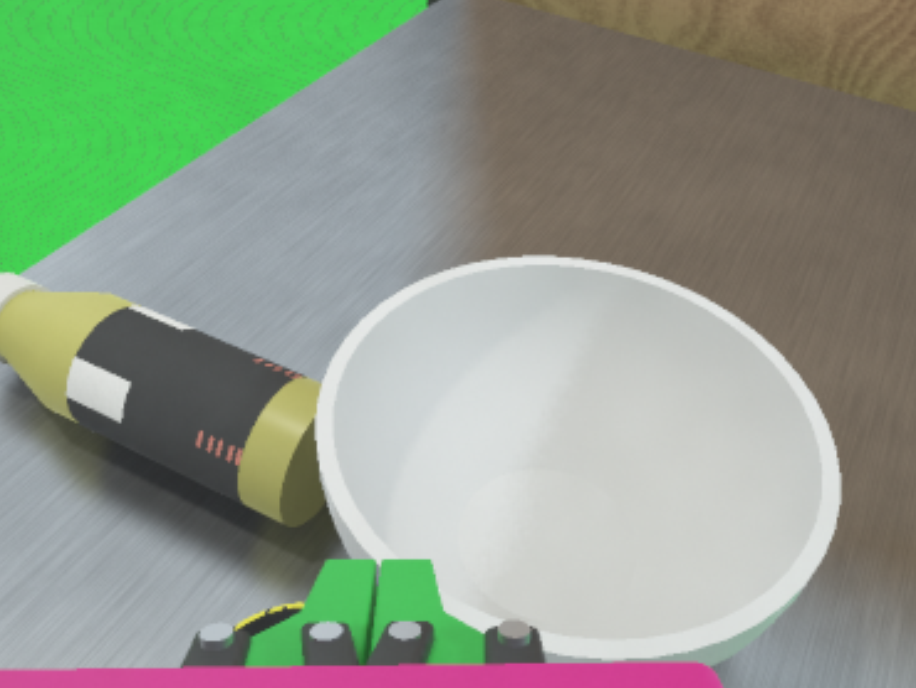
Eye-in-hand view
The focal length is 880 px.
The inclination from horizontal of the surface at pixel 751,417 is 74°.
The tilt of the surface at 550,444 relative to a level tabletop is 35°.
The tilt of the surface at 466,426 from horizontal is 42°.
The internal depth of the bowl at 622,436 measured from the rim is 5.9 cm.
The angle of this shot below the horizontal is 43°.
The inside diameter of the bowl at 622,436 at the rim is 13.0 cm.
